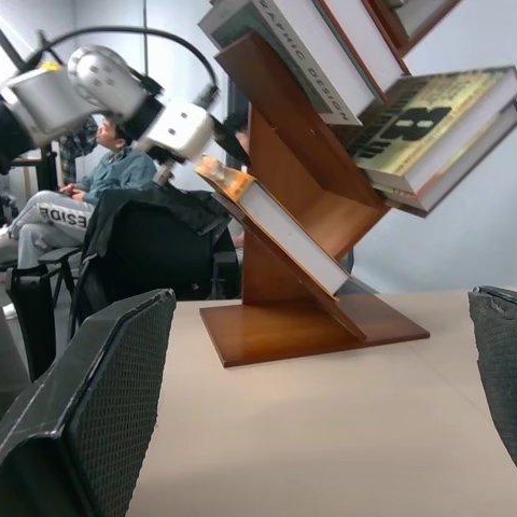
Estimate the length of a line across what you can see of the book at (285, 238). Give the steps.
True span ≈ 21.4 cm
Endpoints: (204, 157), (337, 290)
Apparent span = sqrt((337 - 204)^2 + (290 - 157)^2) = 188 px
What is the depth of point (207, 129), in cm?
40.9
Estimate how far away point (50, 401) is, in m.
0.06
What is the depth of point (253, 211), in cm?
43.5
